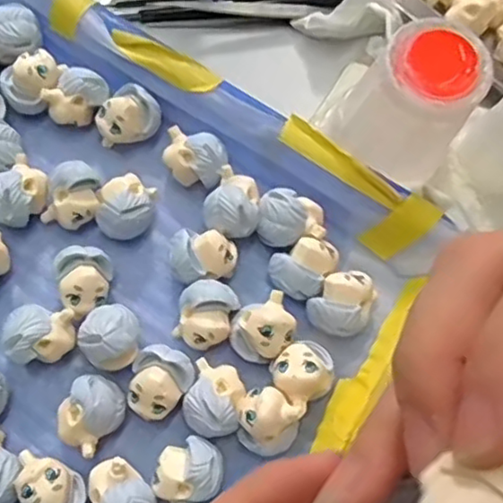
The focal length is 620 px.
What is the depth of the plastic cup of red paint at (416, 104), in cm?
25.0
